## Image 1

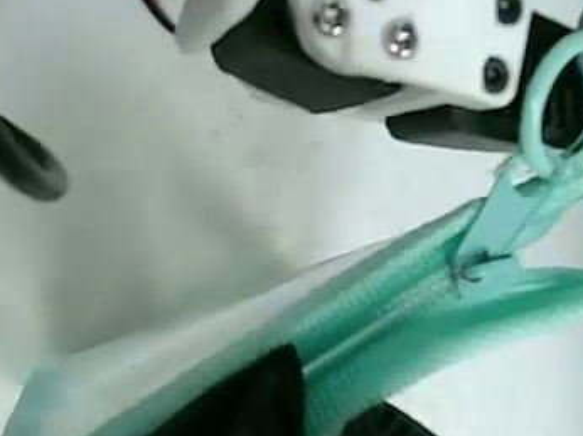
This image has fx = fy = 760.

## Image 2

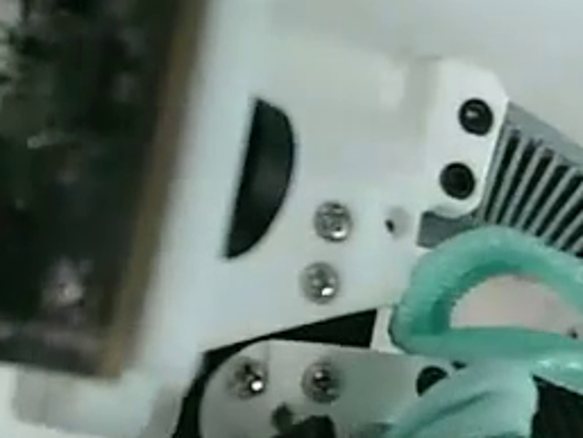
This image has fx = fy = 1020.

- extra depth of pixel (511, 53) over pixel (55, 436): 0.05 metres
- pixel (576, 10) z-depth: 0.38 metres
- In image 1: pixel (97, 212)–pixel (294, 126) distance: 0.08 metres
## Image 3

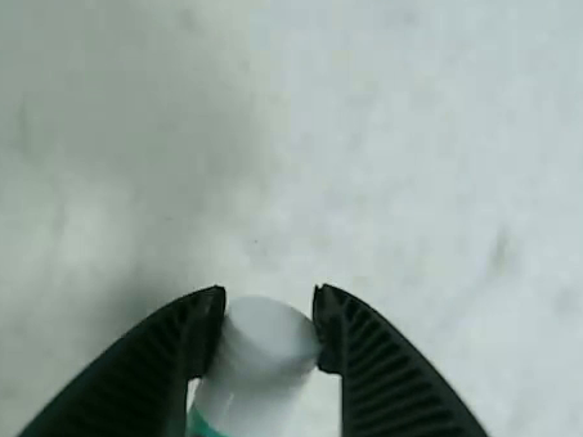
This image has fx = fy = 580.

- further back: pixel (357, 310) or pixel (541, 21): Pixel (541, 21)
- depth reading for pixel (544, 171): 0.16 metres
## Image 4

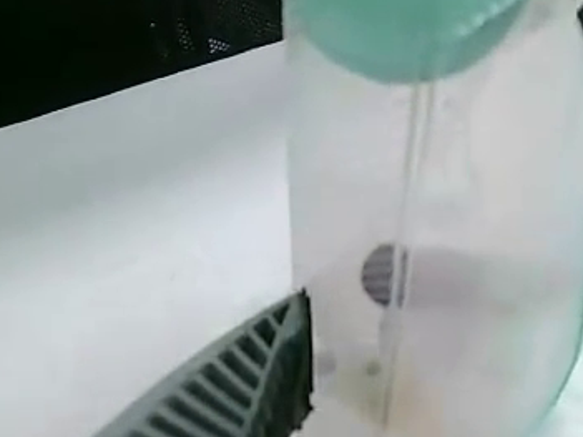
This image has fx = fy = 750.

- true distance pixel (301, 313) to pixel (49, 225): 0.29 metres
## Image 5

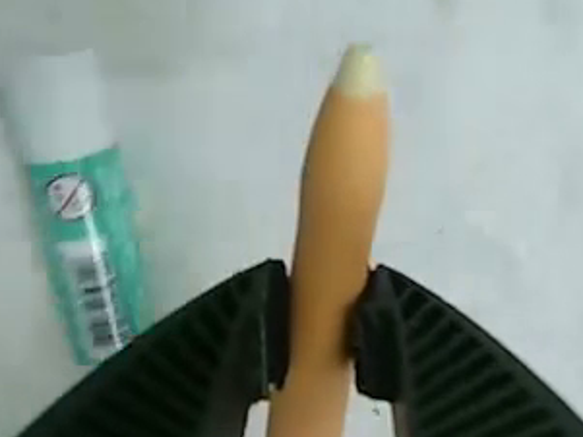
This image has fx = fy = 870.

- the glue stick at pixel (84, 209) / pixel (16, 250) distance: 0.03 metres
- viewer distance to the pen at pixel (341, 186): 0.13 metres
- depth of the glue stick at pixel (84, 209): 0.18 metres
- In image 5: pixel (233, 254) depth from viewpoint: 0.20 metres
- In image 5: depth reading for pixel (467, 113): 0.18 metres
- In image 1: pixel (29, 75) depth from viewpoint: 0.27 metres
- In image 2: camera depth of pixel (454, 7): 0.37 metres
